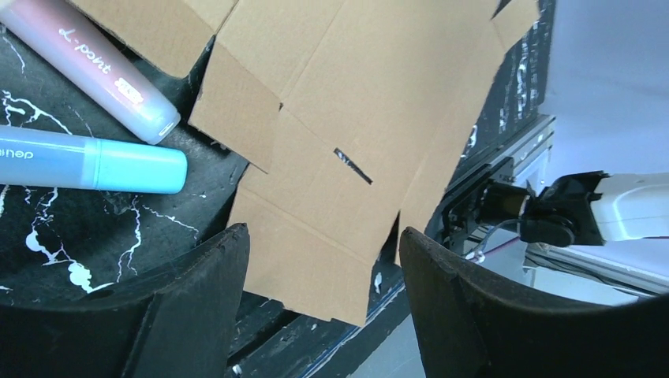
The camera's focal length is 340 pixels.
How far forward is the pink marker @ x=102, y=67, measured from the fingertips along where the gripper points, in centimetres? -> 5.3 cm
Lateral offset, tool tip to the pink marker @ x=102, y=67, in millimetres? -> 95 mm to the left
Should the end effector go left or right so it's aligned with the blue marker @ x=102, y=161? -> left
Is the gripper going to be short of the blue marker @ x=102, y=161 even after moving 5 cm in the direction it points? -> nope
